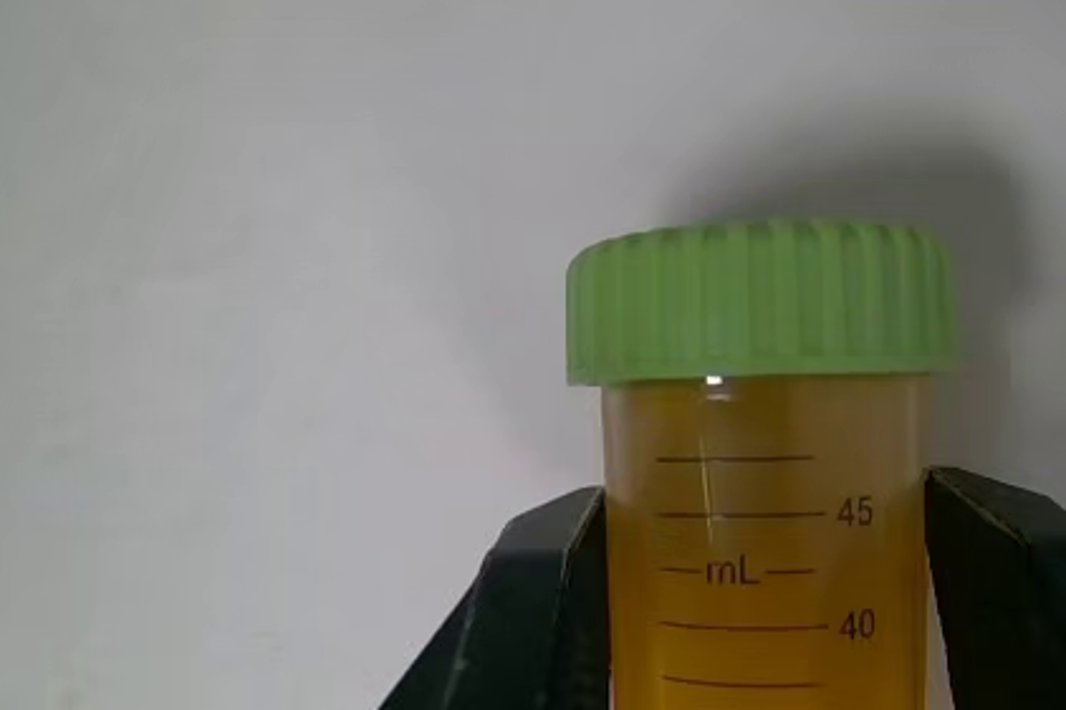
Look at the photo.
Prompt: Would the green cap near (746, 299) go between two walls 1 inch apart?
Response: yes

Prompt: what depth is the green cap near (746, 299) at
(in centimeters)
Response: about 8.0 centimeters

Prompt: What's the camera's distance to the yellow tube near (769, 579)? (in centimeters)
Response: about 8.4 centimeters

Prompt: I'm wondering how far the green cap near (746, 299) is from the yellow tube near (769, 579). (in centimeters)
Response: about 2.4 centimeters

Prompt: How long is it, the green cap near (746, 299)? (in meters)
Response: about 0.033 meters

